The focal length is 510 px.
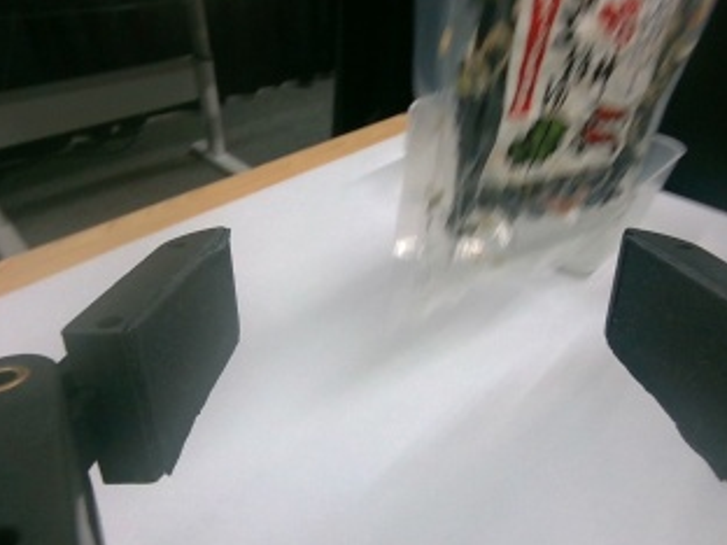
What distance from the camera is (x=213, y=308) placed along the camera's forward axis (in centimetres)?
9.5

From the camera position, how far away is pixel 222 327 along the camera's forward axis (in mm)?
99

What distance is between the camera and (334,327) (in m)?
0.380

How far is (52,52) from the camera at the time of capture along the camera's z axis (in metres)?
1.803

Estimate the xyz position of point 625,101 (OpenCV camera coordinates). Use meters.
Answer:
(0.127, -0.083, 0.237)

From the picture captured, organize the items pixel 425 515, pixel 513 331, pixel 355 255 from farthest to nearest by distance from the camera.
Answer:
1. pixel 355 255
2. pixel 513 331
3. pixel 425 515

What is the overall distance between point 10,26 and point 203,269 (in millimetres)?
2097

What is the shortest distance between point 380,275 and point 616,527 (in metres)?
0.247

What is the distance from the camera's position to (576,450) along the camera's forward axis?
0.301 meters

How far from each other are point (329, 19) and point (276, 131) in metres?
0.809

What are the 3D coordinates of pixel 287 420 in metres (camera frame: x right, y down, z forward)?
(-0.046, 0.091, 0.313)

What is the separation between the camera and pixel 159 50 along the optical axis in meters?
2.095

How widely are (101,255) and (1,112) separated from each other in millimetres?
1354

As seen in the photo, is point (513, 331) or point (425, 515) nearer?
point (425, 515)

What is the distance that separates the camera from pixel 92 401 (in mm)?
72

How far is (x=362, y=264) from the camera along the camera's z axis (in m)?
0.442

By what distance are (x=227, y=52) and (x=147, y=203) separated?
0.952 metres

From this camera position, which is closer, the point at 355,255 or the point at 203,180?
the point at 355,255

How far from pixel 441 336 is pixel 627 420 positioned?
13.6 cm

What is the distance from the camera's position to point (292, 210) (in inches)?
20.00

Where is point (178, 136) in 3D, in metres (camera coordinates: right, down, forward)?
(-0.781, -0.578, 2.186)

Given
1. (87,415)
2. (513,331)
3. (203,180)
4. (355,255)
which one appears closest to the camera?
(87,415)

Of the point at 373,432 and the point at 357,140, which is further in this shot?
the point at 357,140
